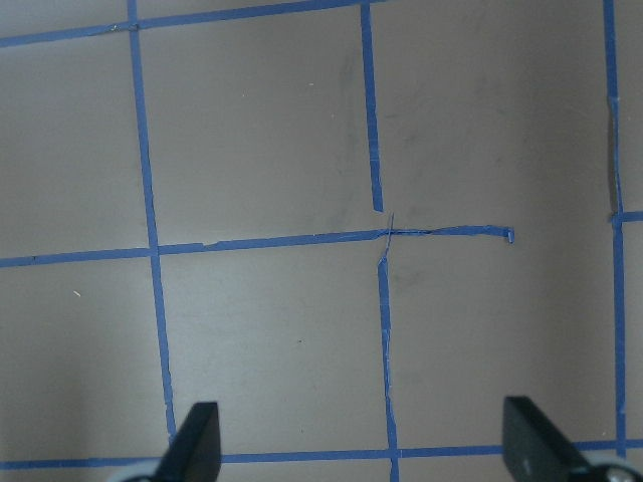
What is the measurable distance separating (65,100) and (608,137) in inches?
22.21

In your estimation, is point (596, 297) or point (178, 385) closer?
point (596, 297)

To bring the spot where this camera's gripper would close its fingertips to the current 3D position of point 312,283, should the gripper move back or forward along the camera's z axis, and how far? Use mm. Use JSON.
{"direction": "forward", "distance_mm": 337}

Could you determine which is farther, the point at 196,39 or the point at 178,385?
the point at 178,385

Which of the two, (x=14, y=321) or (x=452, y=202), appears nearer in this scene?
(x=452, y=202)

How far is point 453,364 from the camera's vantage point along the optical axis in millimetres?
492

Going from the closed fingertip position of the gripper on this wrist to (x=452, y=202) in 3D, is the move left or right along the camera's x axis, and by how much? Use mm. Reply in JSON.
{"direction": "right", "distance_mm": 121}

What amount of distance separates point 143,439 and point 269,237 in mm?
273

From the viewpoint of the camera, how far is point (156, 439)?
20.69 inches

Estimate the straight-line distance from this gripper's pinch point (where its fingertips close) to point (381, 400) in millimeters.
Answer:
362

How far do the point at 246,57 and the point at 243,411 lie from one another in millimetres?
379

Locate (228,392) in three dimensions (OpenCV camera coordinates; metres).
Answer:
(-0.104, 0.165, 0.514)

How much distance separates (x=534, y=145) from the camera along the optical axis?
467 mm

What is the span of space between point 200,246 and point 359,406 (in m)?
0.243

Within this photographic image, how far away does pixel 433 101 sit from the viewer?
0.472 m

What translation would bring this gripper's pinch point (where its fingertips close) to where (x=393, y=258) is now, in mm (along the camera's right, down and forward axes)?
(61, -41, 328)

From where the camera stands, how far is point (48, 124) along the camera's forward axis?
0.505 metres

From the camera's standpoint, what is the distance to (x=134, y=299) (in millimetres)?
514

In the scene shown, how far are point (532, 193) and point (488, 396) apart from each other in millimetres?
216

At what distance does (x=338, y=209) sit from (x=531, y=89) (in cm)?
22.6

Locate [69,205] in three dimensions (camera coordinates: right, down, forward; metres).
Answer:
(-0.278, -0.041, 0.511)

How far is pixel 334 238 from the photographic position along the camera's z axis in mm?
491

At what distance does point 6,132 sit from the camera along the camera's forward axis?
51.0 centimetres

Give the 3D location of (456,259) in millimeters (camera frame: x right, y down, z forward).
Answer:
(138, 17, 483)

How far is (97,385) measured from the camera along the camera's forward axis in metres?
0.526
